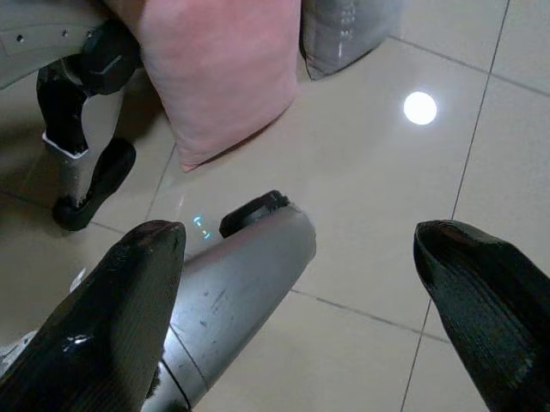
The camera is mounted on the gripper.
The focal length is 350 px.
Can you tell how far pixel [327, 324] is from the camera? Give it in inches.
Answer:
About 25.4 in.
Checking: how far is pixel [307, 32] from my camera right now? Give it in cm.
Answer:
65.3 cm.
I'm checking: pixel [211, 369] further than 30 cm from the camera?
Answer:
No.
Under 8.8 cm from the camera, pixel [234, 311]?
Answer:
No.
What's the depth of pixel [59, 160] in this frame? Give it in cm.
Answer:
Maybe 47.6 cm.
